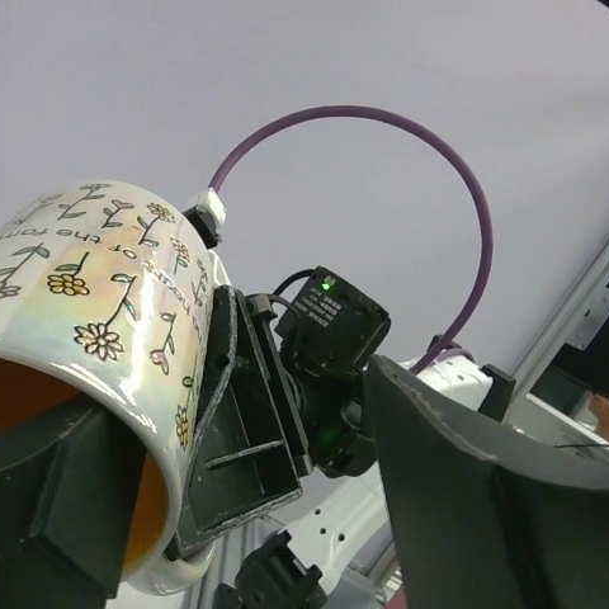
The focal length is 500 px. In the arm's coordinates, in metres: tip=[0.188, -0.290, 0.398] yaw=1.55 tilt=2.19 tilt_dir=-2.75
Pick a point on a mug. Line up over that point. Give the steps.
Mug: pixel (86, 297)
Going straight down, the gripper lands at: (171, 522)
Error right in the picture ≈ -0.048 m
Error up in the picture ≈ -0.027 m (as if seen from straight overhead; perspective puts the point's pixel above the landing spot)
Picture right, in the arm's axes = (cos(yaw), sin(yaw)) = (cos(1.55), sin(1.55)) = (0.021, 1.000)
Picture up, in the arm's axes = (-sin(yaw), cos(yaw)) = (-1.000, 0.021)
Move = error right · picture right + error up · picture up = -0.048 · (0.021, 1.000) + (-0.027) · (-1.000, 0.021) = (0.026, -0.049) m
Goal = tip + move = (0.188, -0.290) + (0.026, -0.049) = (0.214, -0.339) m
Length of the move = √(0.026² + (-0.049)²) = 0.055 m
Lined up already (within 0.02 m)? 0.055 ≥ 0.02, so no
